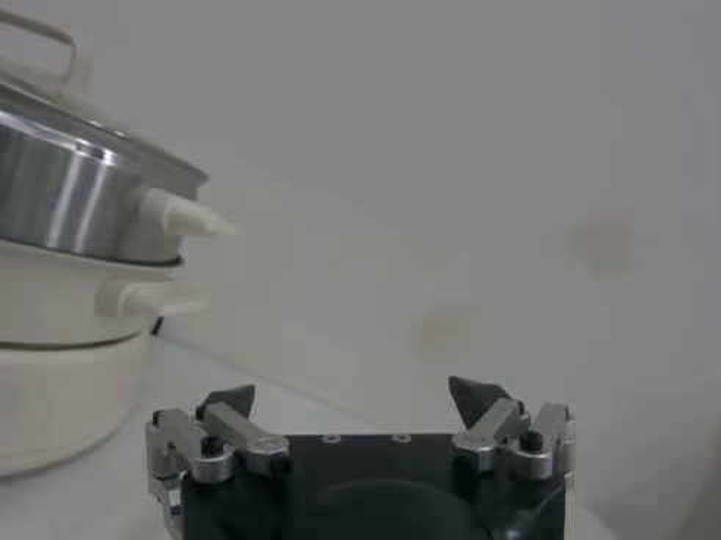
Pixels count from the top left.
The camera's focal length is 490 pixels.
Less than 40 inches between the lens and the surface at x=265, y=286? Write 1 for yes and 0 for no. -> 1
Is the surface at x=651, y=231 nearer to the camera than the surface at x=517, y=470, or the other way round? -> The surface at x=517, y=470
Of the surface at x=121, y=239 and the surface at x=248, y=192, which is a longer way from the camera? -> The surface at x=248, y=192
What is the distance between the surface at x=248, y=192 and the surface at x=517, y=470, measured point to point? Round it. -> About 22 inches
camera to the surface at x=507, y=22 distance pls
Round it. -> About 24 inches
